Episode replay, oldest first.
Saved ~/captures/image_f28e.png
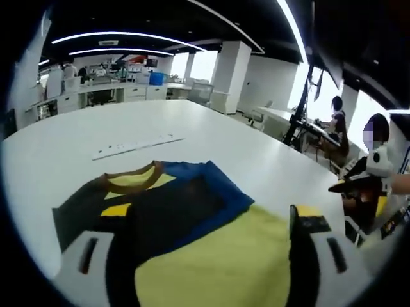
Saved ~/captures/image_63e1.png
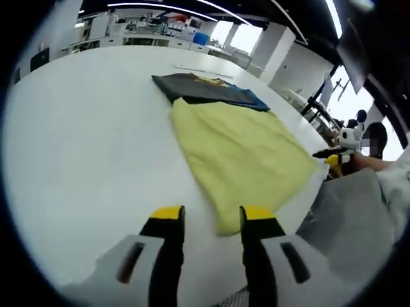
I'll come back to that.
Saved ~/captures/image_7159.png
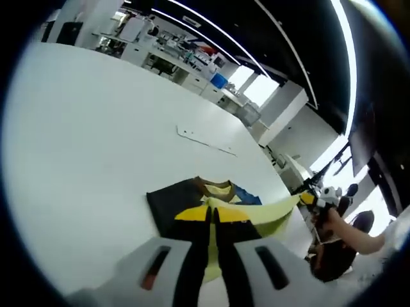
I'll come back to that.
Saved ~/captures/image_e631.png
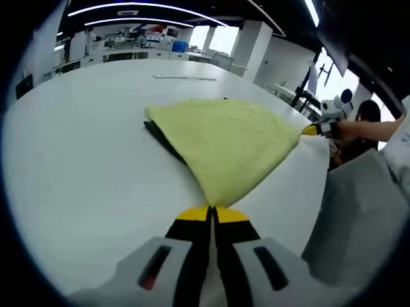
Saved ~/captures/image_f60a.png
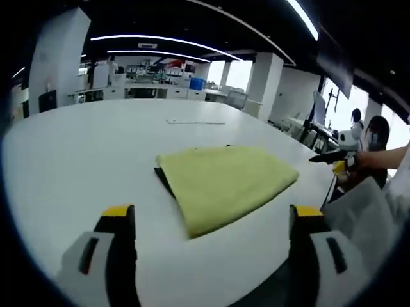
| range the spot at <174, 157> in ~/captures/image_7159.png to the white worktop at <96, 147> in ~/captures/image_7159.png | 19.8 cm |
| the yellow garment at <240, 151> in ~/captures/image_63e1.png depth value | 23.3 cm |
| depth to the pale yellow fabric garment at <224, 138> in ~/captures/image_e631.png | 21.2 cm |
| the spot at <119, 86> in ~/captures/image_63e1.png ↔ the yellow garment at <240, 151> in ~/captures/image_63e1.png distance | 31.6 cm |
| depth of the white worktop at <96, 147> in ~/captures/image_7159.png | 20.1 cm |
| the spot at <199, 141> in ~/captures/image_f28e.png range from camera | 43.6 cm |
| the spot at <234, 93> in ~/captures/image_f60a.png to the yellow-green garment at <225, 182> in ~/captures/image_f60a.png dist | 289.9 cm |
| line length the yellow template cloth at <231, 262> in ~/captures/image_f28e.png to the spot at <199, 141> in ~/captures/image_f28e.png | 35.8 cm |
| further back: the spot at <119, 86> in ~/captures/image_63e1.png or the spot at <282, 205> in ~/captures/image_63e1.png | the spot at <119, 86> in ~/captures/image_63e1.png |
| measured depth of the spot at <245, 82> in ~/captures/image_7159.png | 597.9 cm |
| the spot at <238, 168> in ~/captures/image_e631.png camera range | 16.7 cm |
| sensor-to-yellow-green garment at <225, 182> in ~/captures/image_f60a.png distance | 28.4 cm |
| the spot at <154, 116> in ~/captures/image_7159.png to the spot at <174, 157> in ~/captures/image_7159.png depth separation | 6.9 cm |
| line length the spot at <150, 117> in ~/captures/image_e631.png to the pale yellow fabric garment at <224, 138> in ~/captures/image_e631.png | 13.0 cm |
